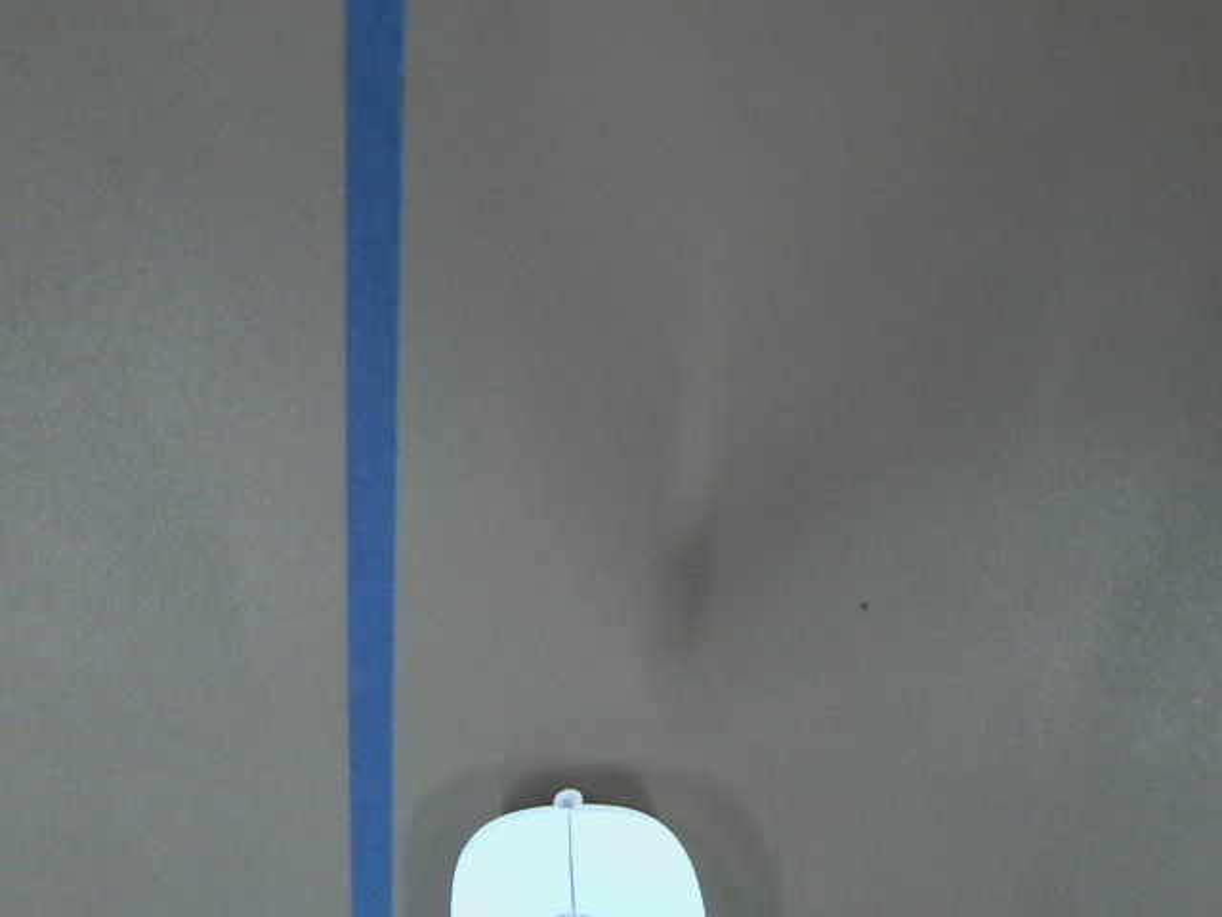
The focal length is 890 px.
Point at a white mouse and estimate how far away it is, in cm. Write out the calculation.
Pixel: (566, 858)
Edge pixels: (463, 853), (686, 853)
Size in the image = 686 - 463 = 223 px
Real size ~ 4.9 cm
Depth = focal length * real size / size in the image = 890 * 4.9 / 223 = 19.6 cm
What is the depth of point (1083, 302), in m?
0.162
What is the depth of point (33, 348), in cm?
17.3
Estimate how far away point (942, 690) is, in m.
0.192
